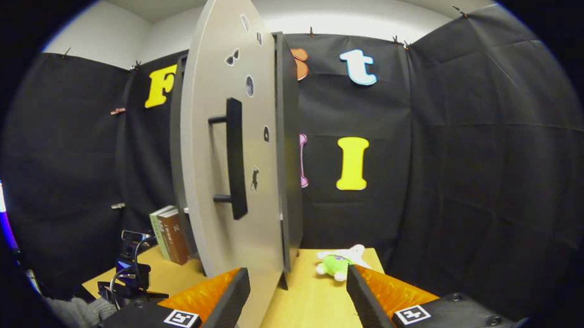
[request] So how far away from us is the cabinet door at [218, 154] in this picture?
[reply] Roughly 220 millimetres.
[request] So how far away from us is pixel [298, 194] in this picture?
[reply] Roughly 701 millimetres.
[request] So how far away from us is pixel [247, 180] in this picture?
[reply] Roughly 303 millimetres.
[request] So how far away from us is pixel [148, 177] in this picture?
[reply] Roughly 926 millimetres.
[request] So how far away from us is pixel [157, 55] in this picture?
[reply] Roughly 912 millimetres.
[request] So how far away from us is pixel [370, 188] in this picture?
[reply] Roughly 936 millimetres.
